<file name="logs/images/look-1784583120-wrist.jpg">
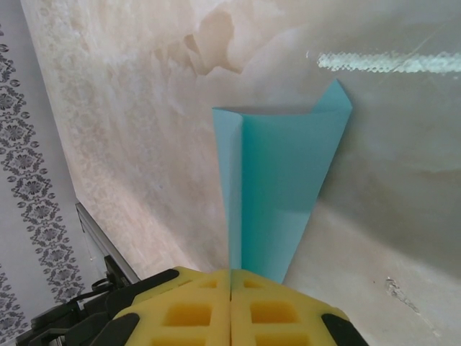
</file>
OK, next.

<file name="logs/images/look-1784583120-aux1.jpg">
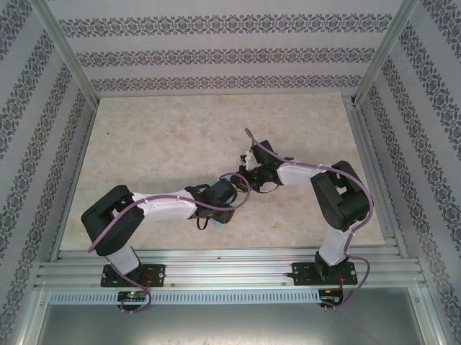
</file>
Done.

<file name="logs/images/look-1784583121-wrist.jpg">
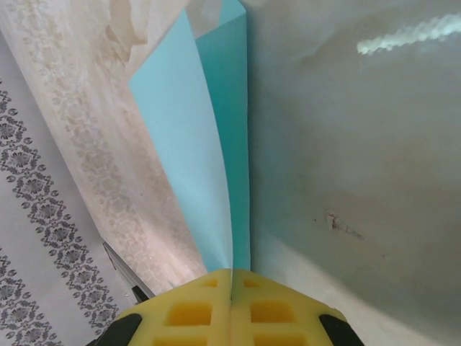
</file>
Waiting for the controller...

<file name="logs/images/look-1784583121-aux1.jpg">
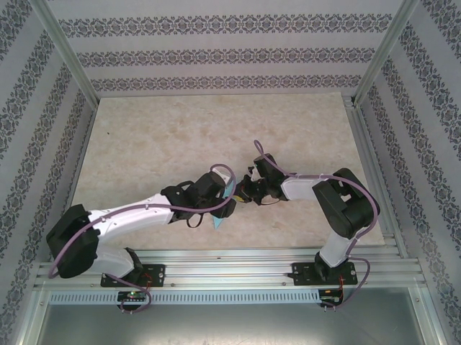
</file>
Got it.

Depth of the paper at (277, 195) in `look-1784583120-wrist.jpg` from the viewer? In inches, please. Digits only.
5

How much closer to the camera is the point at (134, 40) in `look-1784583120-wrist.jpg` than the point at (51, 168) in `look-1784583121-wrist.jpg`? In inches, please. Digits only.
16

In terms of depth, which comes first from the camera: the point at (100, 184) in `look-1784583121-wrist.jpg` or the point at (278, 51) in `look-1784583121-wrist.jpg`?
point at (278, 51) in `look-1784583121-wrist.jpg`

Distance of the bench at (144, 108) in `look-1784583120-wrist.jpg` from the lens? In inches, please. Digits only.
8

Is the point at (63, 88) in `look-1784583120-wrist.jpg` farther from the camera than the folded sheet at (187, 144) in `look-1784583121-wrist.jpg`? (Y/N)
Y

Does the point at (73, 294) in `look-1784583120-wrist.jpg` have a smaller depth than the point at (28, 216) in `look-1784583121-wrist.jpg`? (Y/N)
N

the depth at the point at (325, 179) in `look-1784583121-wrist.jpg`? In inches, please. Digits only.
3

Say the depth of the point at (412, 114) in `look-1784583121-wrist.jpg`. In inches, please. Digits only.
2

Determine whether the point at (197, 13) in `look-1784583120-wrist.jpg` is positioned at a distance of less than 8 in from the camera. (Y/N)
Y

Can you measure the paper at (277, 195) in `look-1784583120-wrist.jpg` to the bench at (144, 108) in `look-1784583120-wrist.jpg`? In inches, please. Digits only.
5

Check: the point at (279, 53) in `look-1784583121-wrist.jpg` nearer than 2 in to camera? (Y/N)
N

